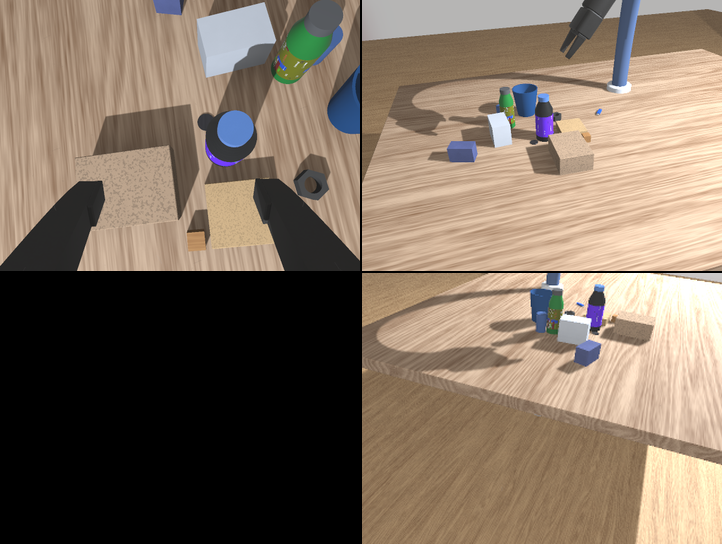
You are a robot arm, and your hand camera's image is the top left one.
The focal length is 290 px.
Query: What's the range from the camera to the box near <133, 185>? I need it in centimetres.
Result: I'd say 32.4 cm.
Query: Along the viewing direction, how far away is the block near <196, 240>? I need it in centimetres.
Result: Close to 33.5 cm.
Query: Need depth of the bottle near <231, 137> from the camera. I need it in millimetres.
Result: 241 mm or so.
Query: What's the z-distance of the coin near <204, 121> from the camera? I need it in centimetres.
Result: I'd say 37.7 cm.
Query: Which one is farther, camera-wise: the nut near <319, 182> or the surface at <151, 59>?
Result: That's the surface at <151, 59>.
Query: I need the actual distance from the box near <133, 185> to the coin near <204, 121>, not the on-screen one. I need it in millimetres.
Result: My estimate is 125 mm.
